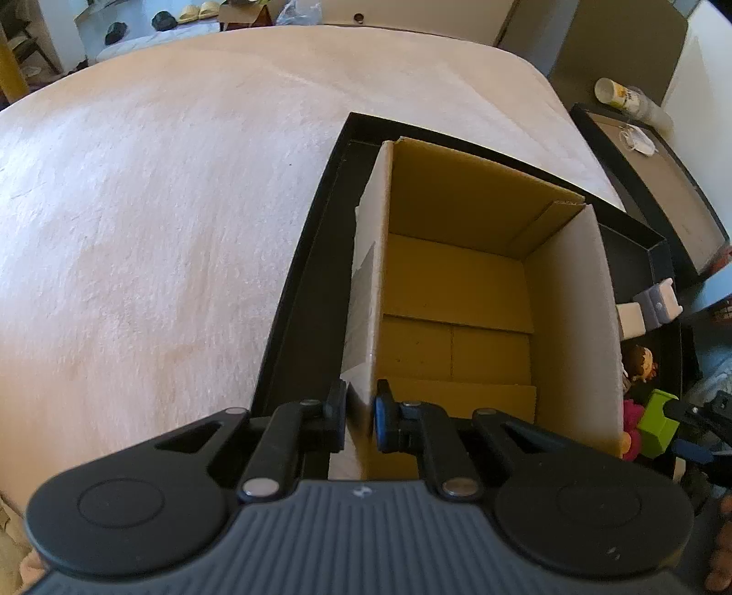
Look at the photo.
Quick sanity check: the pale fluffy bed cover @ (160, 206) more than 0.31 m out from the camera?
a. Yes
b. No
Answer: b. No
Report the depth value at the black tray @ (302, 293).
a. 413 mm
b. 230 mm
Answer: b. 230 mm
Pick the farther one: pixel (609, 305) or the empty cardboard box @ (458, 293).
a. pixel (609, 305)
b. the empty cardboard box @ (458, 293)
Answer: b. the empty cardboard box @ (458, 293)
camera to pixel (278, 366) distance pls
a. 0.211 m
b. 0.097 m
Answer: a. 0.211 m
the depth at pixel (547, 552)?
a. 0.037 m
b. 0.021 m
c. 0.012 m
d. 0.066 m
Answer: a. 0.037 m
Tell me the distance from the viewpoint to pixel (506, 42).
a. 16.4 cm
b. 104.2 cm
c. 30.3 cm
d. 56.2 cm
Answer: b. 104.2 cm
